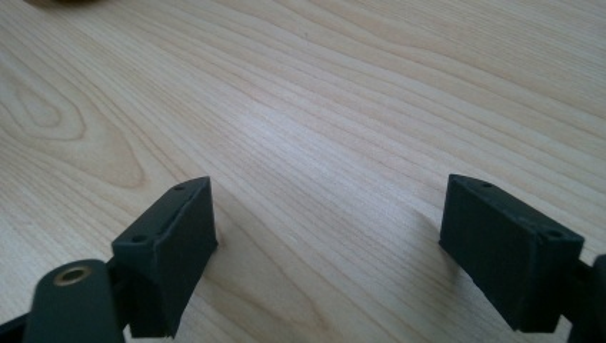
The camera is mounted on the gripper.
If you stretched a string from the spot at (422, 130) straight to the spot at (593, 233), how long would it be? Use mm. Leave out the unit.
67
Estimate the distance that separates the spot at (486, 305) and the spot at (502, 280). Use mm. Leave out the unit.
38
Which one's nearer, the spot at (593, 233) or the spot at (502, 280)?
spot at (502, 280)
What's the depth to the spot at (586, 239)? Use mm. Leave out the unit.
105
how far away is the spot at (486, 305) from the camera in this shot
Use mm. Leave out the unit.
97
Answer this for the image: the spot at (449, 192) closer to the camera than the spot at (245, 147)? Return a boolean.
True
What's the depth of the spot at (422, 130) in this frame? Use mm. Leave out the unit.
127
